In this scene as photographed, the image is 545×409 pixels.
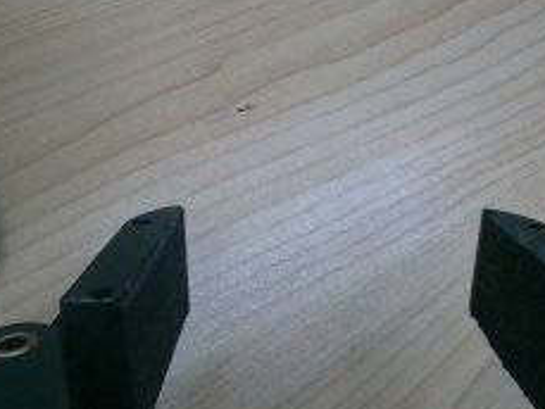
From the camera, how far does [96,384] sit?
70 mm

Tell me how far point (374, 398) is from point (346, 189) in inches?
2.31

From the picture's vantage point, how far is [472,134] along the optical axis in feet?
0.537

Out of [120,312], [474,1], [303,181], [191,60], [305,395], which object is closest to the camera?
[120,312]

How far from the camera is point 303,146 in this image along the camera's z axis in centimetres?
15.8

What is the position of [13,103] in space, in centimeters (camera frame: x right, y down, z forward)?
(-8.0, -3.1, 16.2)

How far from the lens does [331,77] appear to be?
175 mm

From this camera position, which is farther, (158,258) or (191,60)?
(191,60)

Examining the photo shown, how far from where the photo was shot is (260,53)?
17.9 cm

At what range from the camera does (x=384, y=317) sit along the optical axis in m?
0.129

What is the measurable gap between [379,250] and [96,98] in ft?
0.325

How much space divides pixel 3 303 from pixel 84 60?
86mm

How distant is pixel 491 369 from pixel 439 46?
0.116 m

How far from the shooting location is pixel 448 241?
142mm

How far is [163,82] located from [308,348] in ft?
0.321

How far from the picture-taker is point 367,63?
0.179 metres

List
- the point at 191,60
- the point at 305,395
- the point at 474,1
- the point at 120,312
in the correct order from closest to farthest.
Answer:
the point at 120,312, the point at 305,395, the point at 191,60, the point at 474,1

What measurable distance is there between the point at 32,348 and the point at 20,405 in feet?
0.035

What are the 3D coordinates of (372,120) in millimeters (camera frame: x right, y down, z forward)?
(32, -27, 165)

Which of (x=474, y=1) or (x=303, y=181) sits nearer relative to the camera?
(x=303, y=181)

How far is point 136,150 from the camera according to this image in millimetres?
154

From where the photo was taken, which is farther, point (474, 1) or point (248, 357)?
point (474, 1)

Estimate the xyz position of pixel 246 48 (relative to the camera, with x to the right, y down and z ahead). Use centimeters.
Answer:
(-0.9, -5.4, 18.0)
